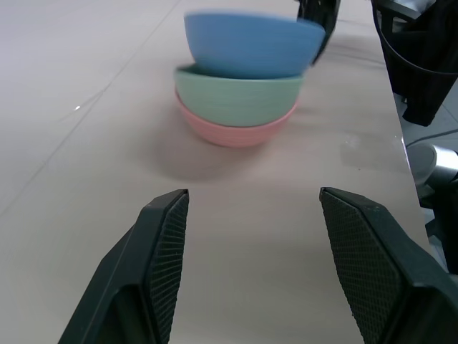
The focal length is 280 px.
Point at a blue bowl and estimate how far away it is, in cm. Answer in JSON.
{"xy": [240, 46], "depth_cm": 22.9}
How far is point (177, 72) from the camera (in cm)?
24.9
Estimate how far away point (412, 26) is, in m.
0.850
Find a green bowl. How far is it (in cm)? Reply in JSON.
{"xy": [225, 102], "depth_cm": 24.2}
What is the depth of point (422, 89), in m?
0.874
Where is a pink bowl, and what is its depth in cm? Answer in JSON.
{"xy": [222, 135], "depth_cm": 27.2}
